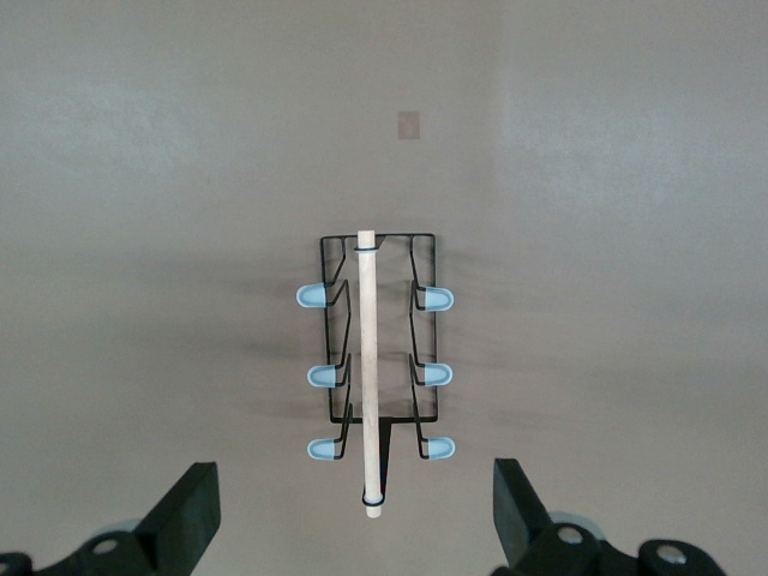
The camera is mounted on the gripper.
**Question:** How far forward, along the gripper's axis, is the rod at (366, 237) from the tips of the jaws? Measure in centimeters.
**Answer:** The rod at (366, 237) is 20.6 cm ahead.

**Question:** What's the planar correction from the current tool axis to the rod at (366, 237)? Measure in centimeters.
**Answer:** Shift 0.6 cm left and 8.8 cm up.

